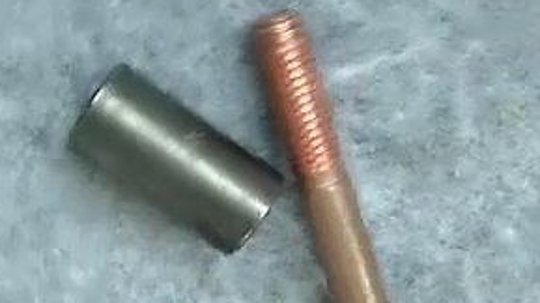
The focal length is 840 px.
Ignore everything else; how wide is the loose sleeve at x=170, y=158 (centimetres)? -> 1.7
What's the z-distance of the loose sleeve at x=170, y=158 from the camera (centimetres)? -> 13.9
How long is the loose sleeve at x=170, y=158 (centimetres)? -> 3.4
